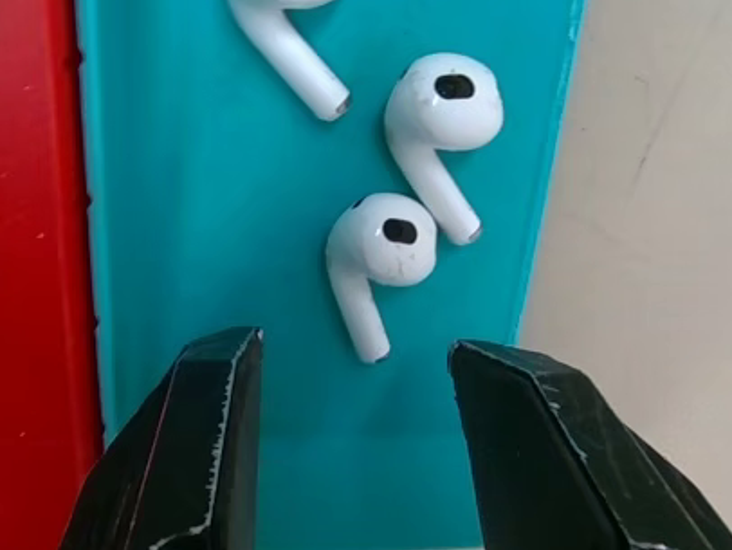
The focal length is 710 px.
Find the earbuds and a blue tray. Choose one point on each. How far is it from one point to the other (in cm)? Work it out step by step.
Earbuds: pixel (374, 251), depth ~ 10.6 cm
Blue tray: pixel (175, 154), depth ~ 10.6 cm
Gap across the image ~ 3.3 cm
Depth gap = 10.6 - 10.6 = 0.0 cm
Total distance = sqrt(gap across the image**2 + depth gap**2) = sqrt(3.3**2 + 0.0**2) = 3.3 cm
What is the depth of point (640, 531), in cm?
6.2
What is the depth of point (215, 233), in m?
0.111
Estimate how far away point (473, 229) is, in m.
0.112
